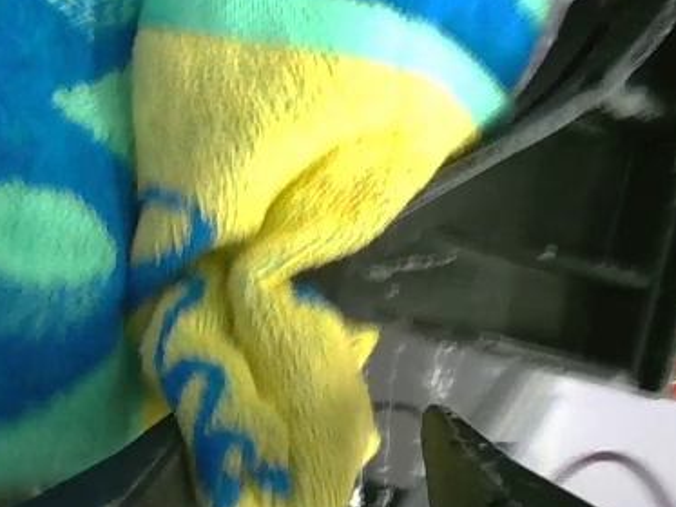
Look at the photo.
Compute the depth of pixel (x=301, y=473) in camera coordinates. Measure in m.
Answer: Approx. 0.127 meters
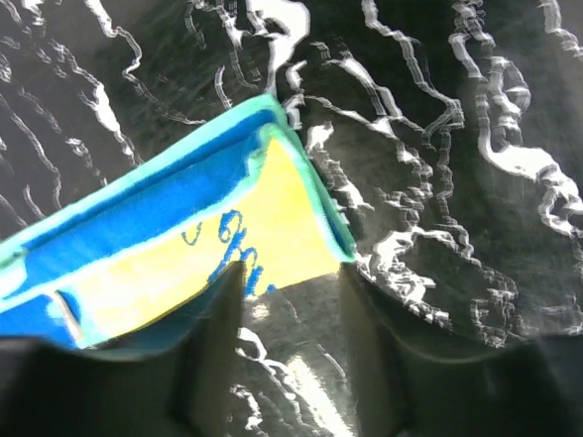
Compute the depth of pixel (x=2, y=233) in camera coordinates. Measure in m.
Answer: Approx. 0.323 meters
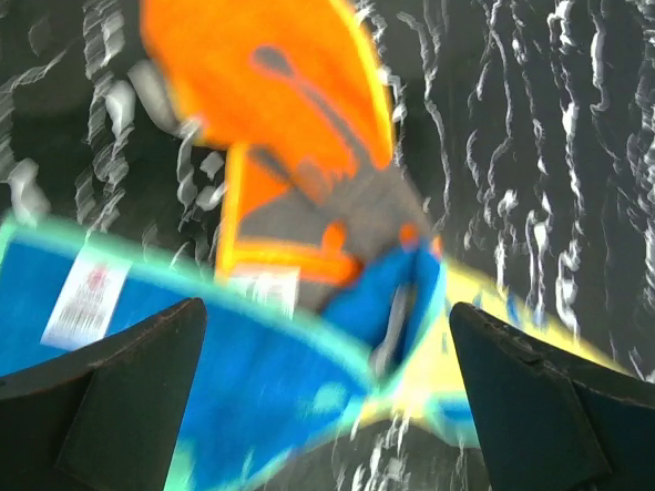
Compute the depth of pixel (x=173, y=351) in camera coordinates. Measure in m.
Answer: Approx. 0.120 meters
